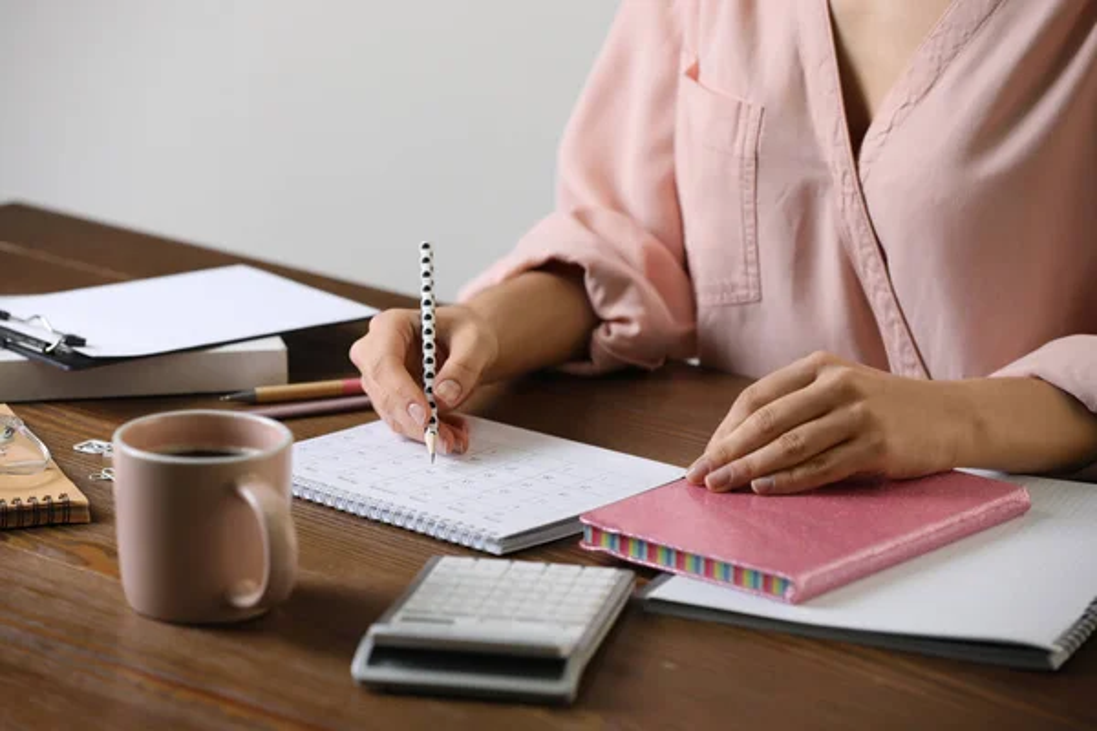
What distance is the black and white patterned pencil at (428,342) from the camera at? Give it in m. Just the number.
1.37
What distance is the wooden pencil at (298,391) from the camera at? Give it in m. Just the number.
1.46
What distance is the pink ceramic mug from the camera at? Give it in m. Just the number.
1.08
What distance is the white notebook at (472,483) from the camera at? Give it in m. Just the number.
1.28
What distance is the pink notebook at (799,530) from the camera at? Give it in m. Just the number.
1.18
What distance is the grey calculator from the camera at? Give it in m. Just the number.
1.05
Let me know the depth of point (1015,598). Give it in m. Just the number.
1.13
Determine the distance from the pink notebook at (799,530) to the white notebook at (472,483). Give it in m. Just the number.
0.20
